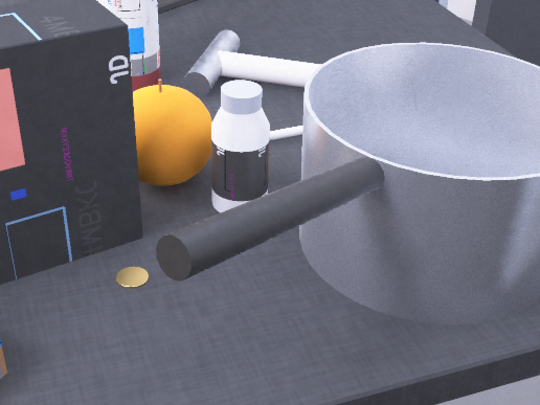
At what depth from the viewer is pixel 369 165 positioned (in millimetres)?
480

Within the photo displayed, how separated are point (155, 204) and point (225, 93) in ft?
0.368

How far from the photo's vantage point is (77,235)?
22.52 inches

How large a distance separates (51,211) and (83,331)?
0.085 meters

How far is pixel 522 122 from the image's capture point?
0.630 m

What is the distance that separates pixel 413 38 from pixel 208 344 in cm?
55.0

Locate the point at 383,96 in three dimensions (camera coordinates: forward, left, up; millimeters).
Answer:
(652, -90, 84)

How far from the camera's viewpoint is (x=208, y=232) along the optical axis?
0.374 m

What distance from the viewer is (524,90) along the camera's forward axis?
62.0cm

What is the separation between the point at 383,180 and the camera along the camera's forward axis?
0.489 meters

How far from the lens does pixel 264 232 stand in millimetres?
402

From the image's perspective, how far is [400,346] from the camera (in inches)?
20.41

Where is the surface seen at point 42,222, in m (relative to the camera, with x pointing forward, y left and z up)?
(0.550, 0.152, -0.013)
